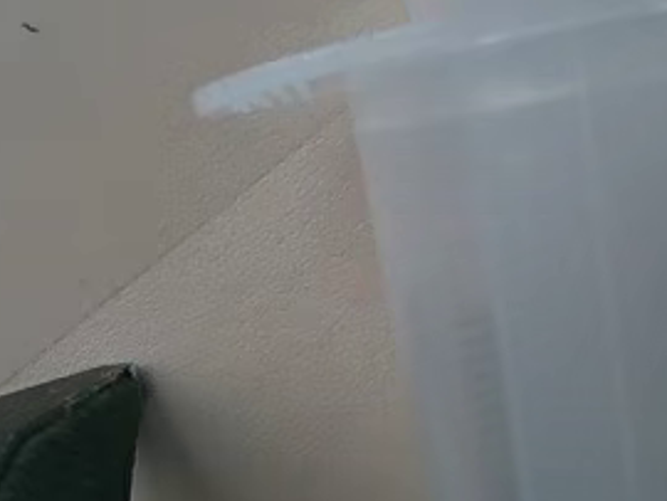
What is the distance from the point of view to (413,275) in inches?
3.31

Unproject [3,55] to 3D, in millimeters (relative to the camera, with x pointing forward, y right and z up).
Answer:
(104, -33, 20)

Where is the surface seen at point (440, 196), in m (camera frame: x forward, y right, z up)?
(0.077, 0.009, 0.004)

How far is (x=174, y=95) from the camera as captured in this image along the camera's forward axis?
10.2 cm

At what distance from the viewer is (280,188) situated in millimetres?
102

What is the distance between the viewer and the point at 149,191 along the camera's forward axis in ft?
0.34

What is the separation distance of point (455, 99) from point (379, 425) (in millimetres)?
40

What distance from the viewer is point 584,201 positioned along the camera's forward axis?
7.2 cm

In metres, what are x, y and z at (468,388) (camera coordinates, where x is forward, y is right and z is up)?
(0.079, 0.011, -0.011)

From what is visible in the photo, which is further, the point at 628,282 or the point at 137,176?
the point at 137,176

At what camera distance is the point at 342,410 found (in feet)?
0.33

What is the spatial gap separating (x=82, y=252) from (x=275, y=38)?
0.03 m

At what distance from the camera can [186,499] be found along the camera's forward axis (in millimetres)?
102

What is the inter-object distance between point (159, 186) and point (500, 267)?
0.138 ft

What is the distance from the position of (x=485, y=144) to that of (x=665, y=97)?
0.01 metres

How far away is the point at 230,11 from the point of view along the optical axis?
0.333 ft

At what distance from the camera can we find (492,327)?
7.6 cm

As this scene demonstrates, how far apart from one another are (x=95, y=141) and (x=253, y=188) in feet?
0.06

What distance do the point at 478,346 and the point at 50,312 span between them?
0.05 m
